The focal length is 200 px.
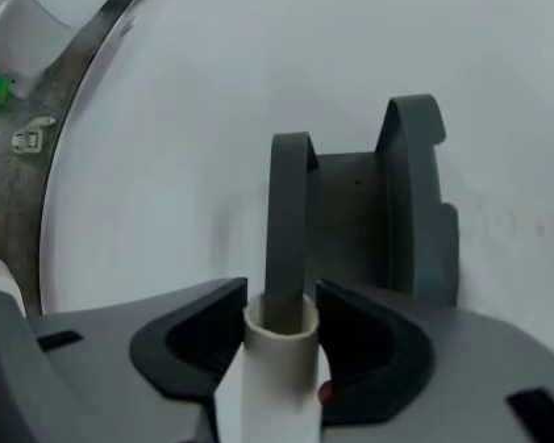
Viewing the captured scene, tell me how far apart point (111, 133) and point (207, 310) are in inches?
17.36

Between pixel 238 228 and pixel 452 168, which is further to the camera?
pixel 238 228

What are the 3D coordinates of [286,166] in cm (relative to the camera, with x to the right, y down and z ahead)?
(0.5, -3.0, 10.6)

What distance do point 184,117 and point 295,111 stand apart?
157 mm

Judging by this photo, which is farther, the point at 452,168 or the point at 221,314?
the point at 452,168

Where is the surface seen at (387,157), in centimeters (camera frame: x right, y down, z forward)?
(9.0, -5.0, 14.1)

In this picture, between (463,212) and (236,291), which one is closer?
(236,291)

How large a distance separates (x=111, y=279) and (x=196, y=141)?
0.258 metres

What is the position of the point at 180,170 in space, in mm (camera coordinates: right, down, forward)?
(-118, -59, 224)

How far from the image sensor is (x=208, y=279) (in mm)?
200

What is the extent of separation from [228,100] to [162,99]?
14.3cm

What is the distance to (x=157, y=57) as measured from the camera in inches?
11.24

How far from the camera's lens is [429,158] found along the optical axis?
6.5 centimetres

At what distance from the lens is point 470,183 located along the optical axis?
0.119 m

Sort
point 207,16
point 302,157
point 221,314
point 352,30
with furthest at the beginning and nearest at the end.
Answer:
point 207,16, point 352,30, point 302,157, point 221,314

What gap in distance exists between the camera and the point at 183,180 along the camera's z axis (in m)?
0.221

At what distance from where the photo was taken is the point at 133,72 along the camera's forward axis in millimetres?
314

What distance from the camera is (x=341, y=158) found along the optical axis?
160 mm

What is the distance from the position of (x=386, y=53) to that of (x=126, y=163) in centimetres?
39.2

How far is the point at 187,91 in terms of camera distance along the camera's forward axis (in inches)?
9.23

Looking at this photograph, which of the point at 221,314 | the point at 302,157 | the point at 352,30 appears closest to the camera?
the point at 221,314

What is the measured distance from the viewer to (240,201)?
19.2 cm

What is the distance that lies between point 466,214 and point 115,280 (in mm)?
430
